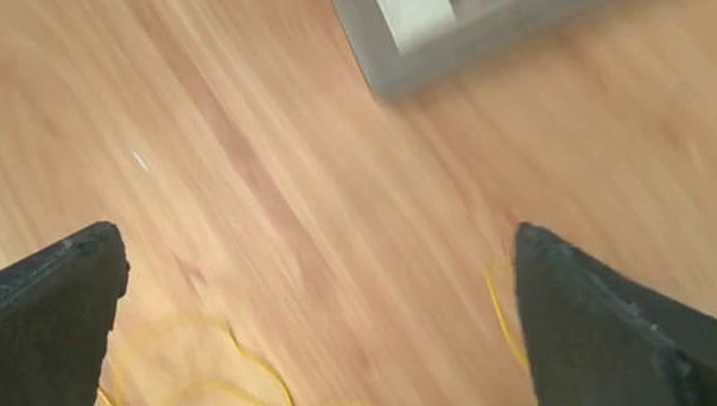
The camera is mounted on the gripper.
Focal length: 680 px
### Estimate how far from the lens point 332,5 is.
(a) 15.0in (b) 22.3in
(a) 15.0in

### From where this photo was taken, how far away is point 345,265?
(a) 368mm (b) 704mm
(a) 368mm

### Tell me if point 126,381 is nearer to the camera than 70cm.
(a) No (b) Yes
(b) Yes

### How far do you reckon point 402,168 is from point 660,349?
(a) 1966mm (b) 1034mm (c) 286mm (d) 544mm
(c) 286mm

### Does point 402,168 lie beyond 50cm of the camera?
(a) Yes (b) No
(b) No

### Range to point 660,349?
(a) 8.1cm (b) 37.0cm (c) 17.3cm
(a) 8.1cm

